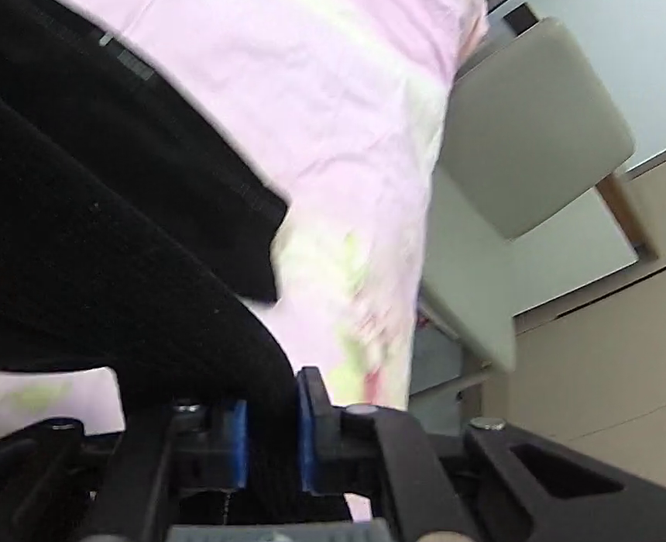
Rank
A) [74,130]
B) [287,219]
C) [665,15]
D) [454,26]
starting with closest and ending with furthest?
1. [74,130]
2. [287,219]
3. [454,26]
4. [665,15]

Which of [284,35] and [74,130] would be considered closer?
[74,130]

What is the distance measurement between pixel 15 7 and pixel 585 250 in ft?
5.03

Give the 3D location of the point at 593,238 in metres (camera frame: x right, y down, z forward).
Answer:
(0.732, -0.083, 1.517)

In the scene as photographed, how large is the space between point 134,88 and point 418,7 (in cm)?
73.7

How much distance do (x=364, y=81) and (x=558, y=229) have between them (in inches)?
39.07

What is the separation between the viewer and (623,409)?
1399mm

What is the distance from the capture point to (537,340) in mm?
1728

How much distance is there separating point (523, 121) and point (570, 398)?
2.637 ft

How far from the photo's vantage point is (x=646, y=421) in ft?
4.36

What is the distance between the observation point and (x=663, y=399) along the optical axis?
132.5cm

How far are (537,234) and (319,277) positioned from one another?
115.9cm

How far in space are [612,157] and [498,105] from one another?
0.33 m

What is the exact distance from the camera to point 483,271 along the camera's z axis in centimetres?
123.9

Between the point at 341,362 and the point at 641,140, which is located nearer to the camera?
the point at 341,362

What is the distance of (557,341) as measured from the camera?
1.68 m

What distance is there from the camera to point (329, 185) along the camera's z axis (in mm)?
587

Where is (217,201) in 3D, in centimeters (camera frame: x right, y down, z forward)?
(-9.2, -5.6, 45.9)

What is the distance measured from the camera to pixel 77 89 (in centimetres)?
39.4

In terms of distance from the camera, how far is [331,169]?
0.60 meters

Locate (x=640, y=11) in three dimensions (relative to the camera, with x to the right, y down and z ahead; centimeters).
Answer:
(93.0, -74.3, 142.5)

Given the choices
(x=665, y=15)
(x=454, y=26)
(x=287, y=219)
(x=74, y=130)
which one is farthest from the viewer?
(x=665, y=15)

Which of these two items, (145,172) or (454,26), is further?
(454,26)
